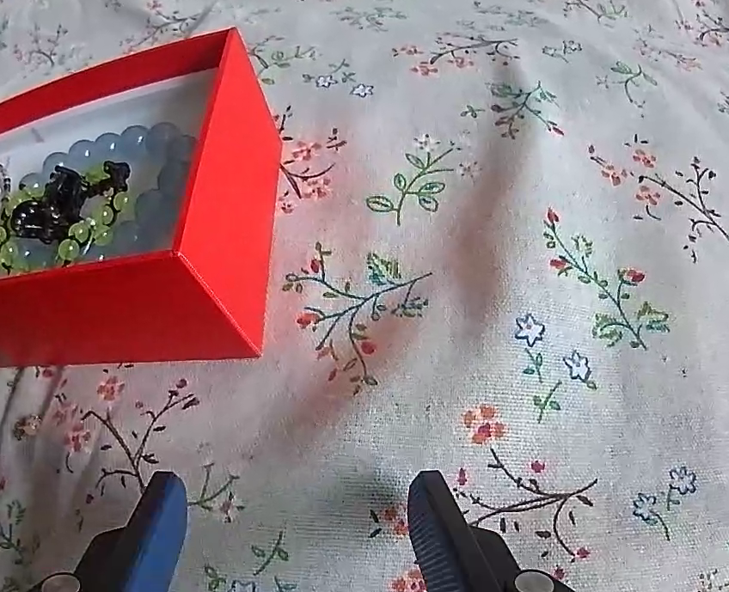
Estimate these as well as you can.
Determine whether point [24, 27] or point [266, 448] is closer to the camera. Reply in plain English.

Checking point [24, 27] against point [266, 448], the one with less depth is point [266, 448].

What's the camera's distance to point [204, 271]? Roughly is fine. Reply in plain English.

The image puts point [204, 271] at a depth of 121 mm.

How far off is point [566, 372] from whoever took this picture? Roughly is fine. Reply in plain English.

From where the picture was taken, point [566, 372] is about 142 mm away.

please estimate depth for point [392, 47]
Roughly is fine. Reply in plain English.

The depth of point [392, 47] is 233 mm.

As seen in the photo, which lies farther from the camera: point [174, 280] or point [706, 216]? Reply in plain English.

Looking at point [174, 280] and point [706, 216], the one further back is point [706, 216].

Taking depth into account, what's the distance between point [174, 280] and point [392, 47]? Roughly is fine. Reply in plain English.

The straight-line distance between point [174, 280] and point [392, 47] is 173 mm.

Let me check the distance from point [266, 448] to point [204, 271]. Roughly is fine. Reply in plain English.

The distance separating point [266, 448] and point [204, 271] is roughly 51 mm.

